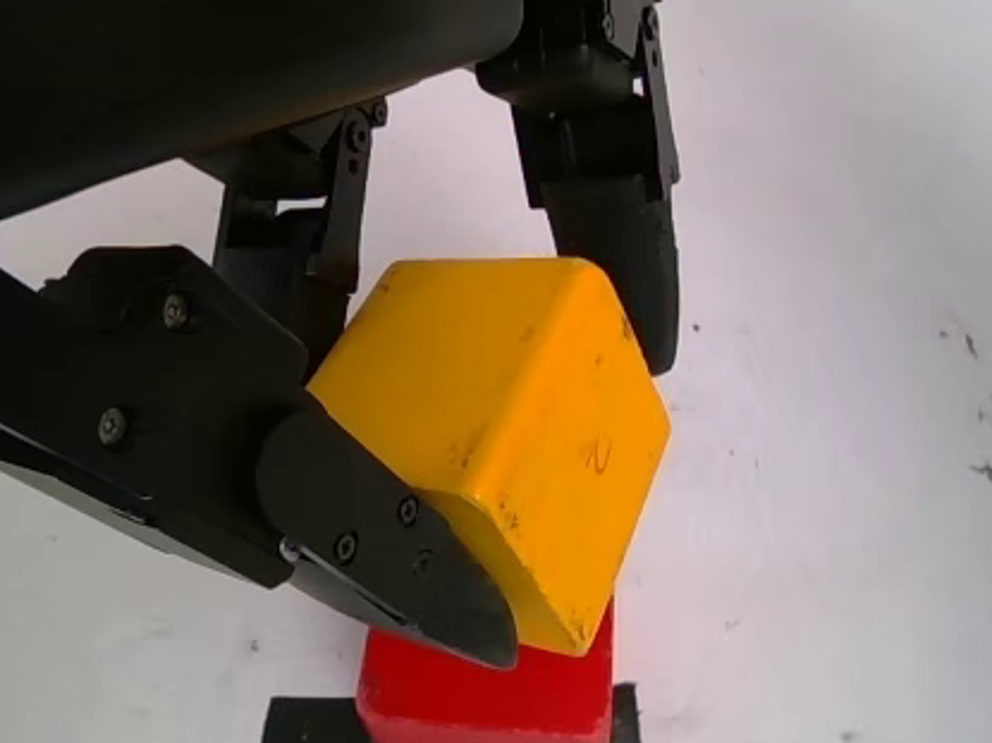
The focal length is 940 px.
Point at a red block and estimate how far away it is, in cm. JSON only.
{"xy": [455, 725], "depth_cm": 17.8}
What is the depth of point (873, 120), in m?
0.33
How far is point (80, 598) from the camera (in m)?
0.25
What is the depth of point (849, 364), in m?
0.28
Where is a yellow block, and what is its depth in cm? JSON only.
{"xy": [498, 447], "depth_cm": 11.9}
